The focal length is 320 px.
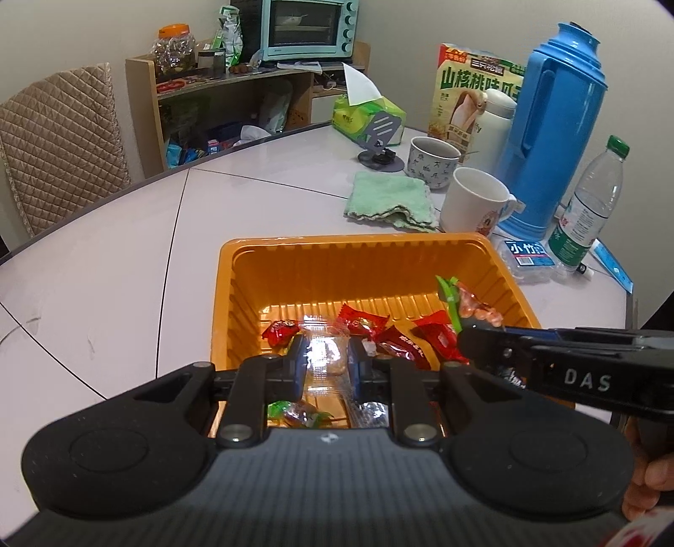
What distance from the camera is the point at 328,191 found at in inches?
18.43

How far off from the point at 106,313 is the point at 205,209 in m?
0.20

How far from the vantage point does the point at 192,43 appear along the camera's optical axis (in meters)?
0.80

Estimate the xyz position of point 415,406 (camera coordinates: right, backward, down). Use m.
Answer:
(0.021, -0.069, 0.034)

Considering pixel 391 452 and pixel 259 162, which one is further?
pixel 259 162

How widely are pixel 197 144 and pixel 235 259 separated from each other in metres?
1.02

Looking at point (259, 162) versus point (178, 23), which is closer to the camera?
point (259, 162)

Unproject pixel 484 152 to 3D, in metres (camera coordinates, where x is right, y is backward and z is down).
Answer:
(0.272, -0.477, -0.199)

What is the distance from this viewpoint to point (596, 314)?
337 mm

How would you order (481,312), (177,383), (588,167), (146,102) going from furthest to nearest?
(146,102) > (588,167) > (481,312) > (177,383)

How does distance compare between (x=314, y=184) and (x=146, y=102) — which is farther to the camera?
(x=146, y=102)

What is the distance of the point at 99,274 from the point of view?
30.8 cm

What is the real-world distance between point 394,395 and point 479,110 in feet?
1.79

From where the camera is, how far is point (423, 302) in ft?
1.08

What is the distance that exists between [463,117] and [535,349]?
0.55 m

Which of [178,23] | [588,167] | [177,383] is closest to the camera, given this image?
[177,383]

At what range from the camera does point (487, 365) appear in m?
0.15

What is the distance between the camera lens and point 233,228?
0.39m

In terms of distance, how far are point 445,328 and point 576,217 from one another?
0.828 ft

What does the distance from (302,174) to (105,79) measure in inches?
30.50

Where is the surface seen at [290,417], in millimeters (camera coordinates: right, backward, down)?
(-29, -214, 113)

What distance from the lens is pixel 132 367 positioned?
0.24m

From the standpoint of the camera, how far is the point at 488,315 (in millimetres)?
173
